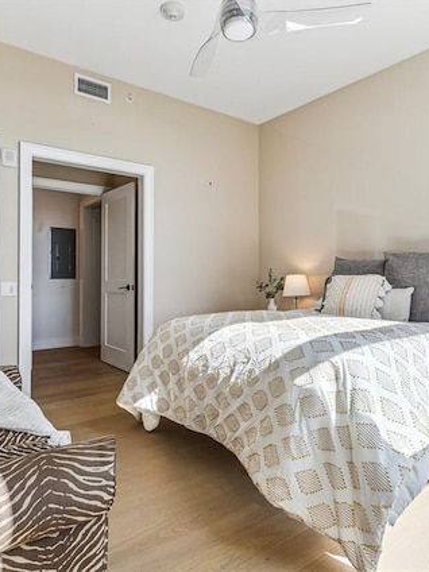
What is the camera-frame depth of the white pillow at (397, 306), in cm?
292.3
